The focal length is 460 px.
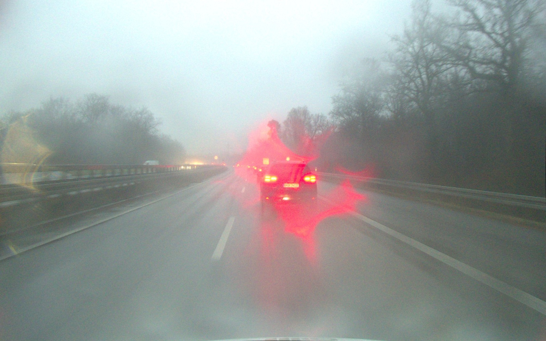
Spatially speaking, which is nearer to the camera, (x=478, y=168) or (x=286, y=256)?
(x=286, y=256)

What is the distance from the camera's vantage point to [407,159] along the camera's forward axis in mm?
34117

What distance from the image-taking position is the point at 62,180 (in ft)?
49.4

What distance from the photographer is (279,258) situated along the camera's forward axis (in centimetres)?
766

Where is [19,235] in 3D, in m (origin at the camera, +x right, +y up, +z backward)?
(-5.52, -1.39, -9.83)

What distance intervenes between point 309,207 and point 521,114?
466 inches

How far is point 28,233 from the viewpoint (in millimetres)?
9976

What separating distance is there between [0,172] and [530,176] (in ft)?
67.5

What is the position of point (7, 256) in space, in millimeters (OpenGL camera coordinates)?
(-4465, -1397, -7598)

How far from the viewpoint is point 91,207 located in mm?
14720

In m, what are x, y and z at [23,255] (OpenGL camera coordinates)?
(-4.37, -1.43, -7.90)

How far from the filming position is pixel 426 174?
110 ft

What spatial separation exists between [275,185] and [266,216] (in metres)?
0.91

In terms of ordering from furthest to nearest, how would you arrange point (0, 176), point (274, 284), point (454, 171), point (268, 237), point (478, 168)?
point (454, 171), point (478, 168), point (268, 237), point (0, 176), point (274, 284)

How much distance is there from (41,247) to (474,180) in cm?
2198

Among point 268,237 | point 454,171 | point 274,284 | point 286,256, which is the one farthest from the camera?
point 454,171

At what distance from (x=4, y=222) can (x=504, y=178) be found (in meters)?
19.6

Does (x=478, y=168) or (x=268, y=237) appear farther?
(x=478, y=168)

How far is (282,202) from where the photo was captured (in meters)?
13.6

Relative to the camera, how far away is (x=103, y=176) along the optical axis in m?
19.3

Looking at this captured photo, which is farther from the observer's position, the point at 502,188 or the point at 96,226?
the point at 502,188

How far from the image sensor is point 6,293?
5.37 meters

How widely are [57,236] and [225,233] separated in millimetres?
3535
